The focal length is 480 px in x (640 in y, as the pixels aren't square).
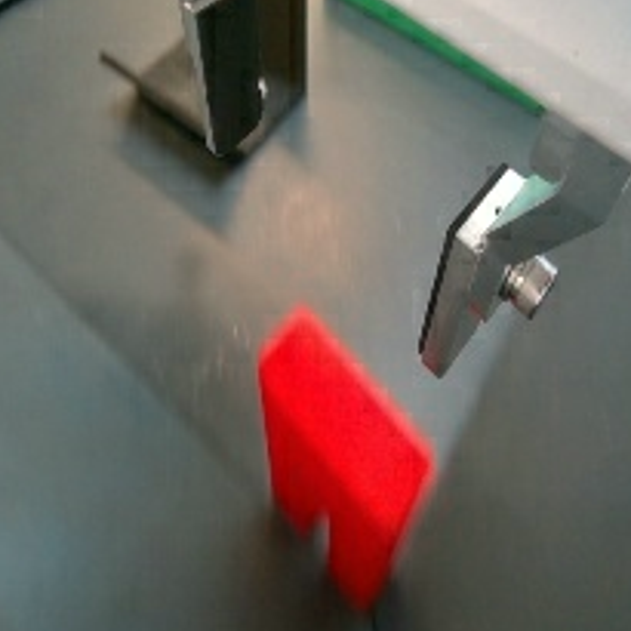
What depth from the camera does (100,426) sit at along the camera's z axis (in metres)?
0.222

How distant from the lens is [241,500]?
0.235 metres

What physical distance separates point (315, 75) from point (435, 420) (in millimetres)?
250

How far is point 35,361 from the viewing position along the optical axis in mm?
233

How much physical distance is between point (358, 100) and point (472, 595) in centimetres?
29.9

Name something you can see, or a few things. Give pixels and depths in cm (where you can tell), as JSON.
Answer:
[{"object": "board", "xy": [429, 41]}, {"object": "fixture", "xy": [217, 90], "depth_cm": 15.6}]

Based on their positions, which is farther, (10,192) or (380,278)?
(10,192)

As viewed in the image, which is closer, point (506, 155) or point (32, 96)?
point (506, 155)

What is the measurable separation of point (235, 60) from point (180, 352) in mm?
165

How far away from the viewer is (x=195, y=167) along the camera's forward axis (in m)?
0.359

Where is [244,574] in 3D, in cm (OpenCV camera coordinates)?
(-3.0, 8.1, 20.1)

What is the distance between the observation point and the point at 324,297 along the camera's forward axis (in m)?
0.309

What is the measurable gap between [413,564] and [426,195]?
20.1 centimetres

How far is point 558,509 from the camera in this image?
191 millimetres

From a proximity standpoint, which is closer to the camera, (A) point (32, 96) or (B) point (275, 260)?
(B) point (275, 260)

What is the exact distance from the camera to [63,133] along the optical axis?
14.74 inches

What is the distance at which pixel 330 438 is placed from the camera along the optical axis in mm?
156

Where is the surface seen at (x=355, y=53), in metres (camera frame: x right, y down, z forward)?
(0.035, -0.174, 0.424)
